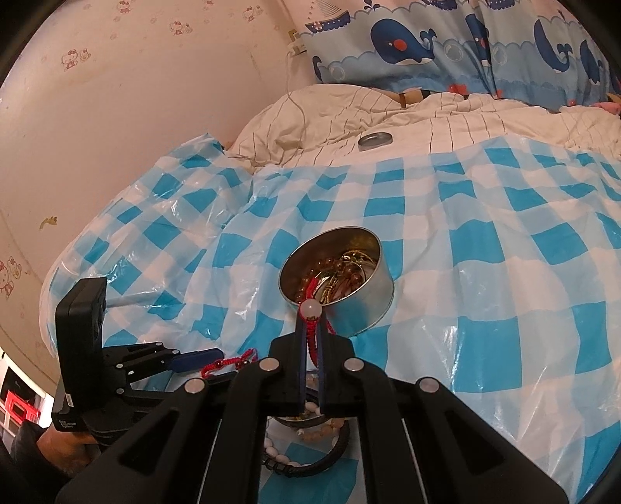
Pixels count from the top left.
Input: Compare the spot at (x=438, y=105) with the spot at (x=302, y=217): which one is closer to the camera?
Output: The spot at (x=302, y=217).
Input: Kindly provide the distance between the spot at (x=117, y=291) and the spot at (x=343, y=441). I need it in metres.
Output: 0.392 meters.
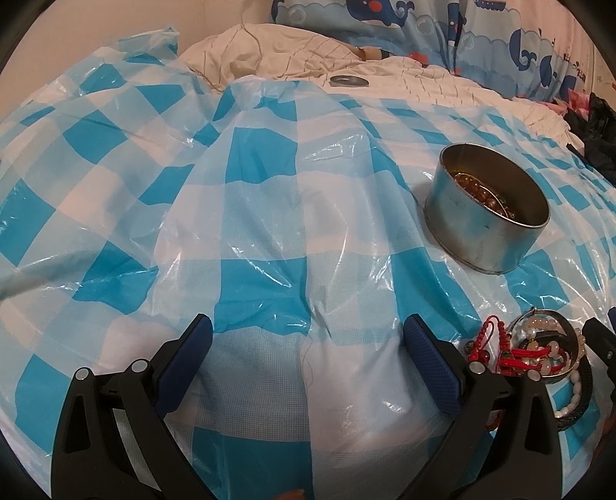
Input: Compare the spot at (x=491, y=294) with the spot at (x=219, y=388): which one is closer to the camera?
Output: The spot at (x=219, y=388).
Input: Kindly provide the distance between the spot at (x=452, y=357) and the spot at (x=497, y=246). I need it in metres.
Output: 0.090 meters.
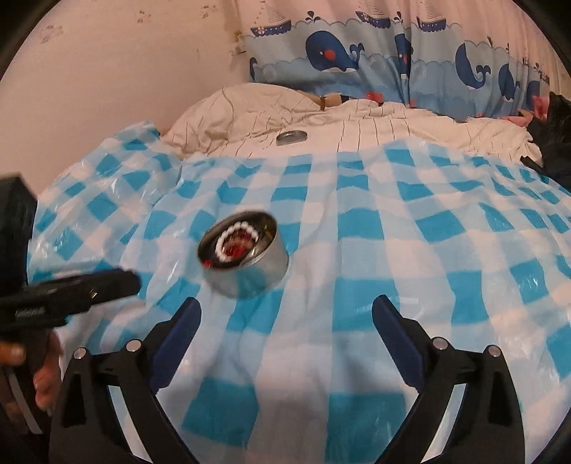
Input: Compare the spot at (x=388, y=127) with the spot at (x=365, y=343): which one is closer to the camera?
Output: The spot at (x=365, y=343).
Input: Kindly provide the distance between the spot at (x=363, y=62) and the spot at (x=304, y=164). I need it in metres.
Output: 0.714 meters.
